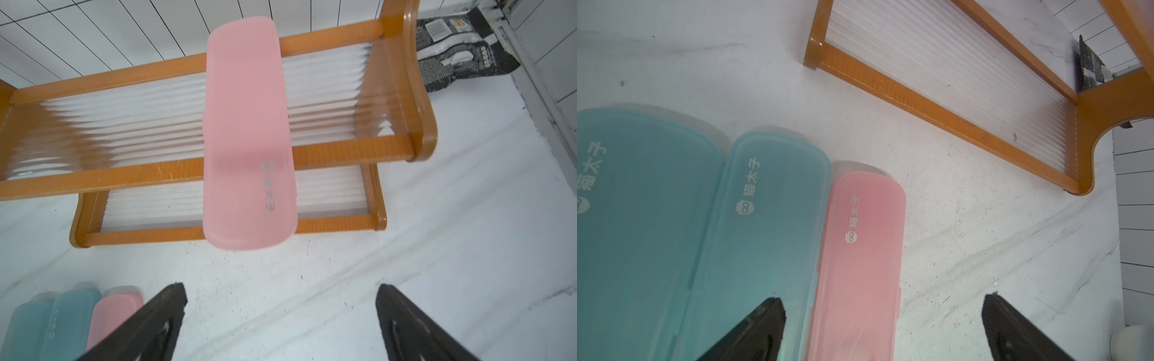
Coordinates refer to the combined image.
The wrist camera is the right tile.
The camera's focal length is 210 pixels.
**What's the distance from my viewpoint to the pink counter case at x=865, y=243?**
~18.6 cm

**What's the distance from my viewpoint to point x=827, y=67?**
~18.6 cm

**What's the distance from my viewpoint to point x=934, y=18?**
~26.6 cm

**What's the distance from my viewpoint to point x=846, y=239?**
~18.1 cm

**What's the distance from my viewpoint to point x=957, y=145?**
~26.9 cm

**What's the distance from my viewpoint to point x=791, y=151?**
~16.7 cm

